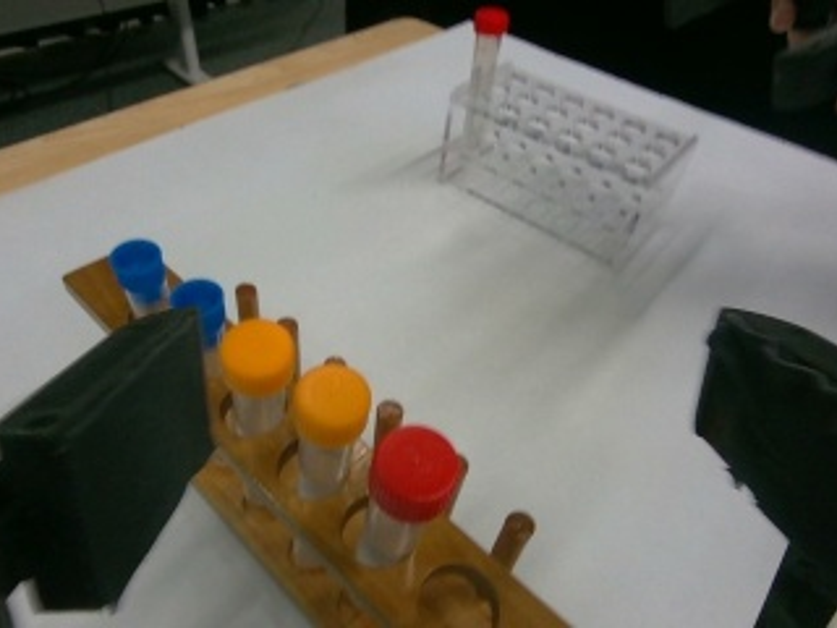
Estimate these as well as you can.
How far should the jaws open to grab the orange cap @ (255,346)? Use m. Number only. 0.020
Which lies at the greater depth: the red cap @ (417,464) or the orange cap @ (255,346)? orange cap
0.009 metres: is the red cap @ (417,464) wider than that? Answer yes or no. Yes
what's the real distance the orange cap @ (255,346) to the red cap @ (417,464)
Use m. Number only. 0.060
